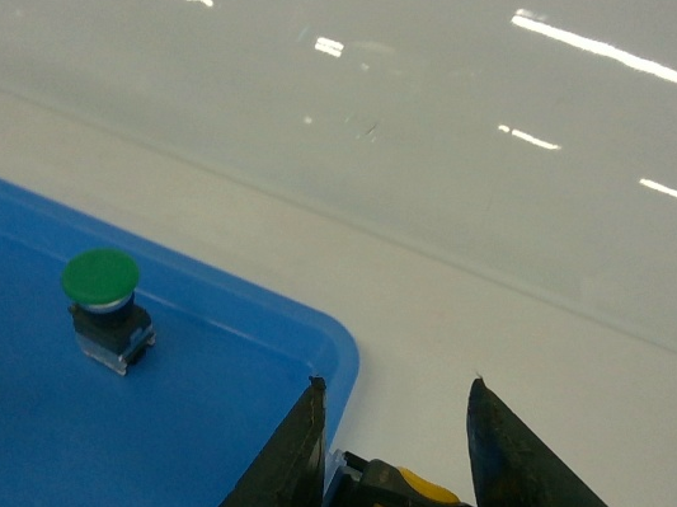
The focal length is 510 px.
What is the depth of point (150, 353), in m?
0.326
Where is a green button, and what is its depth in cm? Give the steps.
Pixel: (100, 276)
Endpoints: (62, 276), (139, 276)
Apparent span = 139 − 62 = 77 px
True span ≈ 3.8 cm
Distance = focal length × true span / apparent span = 510 × 3.8 / 77 = 25.2 cm
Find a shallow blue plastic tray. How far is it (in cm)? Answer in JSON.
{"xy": [78, 472], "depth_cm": 27.4}
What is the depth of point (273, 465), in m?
0.075
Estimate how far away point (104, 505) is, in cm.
26.7
